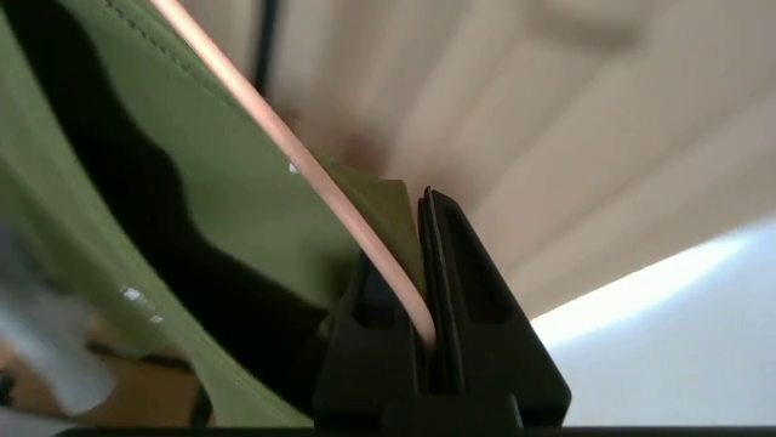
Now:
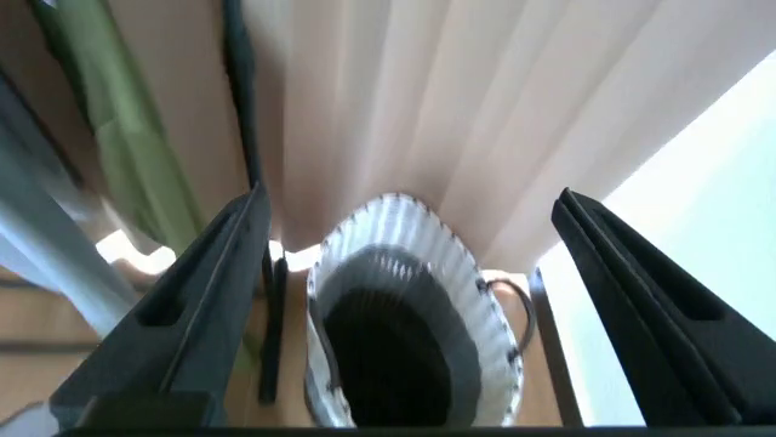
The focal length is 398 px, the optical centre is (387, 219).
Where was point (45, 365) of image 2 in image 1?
out of view
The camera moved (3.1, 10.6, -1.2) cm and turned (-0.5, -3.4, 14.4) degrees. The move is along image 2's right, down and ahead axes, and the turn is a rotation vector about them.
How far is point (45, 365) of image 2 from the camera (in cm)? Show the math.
In image 1: out of view, so can't triangulate
Estimated depth: about 81.9 cm
